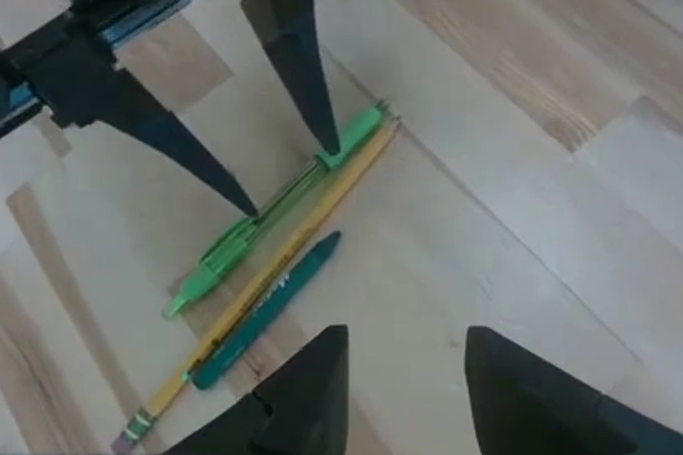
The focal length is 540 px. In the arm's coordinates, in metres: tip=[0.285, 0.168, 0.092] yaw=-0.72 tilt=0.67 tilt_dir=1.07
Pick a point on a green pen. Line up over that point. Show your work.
Green pen: pixel (276, 210)
Spot straight below the gripper: (430, 381)
Offset right in the image ≈ -0.068 m
Offset up in the image ≈ 0.077 m
Image right, in the arm's axes = (cos(yaw), sin(yaw)) = (cos(-0.72), sin(-0.72)) = (0.752, -0.659)
Image up, in the arm's axes = (-sin(yaw), cos(yaw)) = (0.659, 0.752)
Move = offset right × image right + offset up × image up = -0.068 × (0.752, -0.659) + 0.077 × (0.659, 0.752) = (0.000, 0.103) m
New position = tip + move = (0.285, 0.168) + (0.000, 0.103) = (0.285, 0.271) m
Distance to move = √(0.000² + 0.103²) = 0.103 m
Already lined up (within 0.02 m)? 0.103 ≥ 0.02, so no
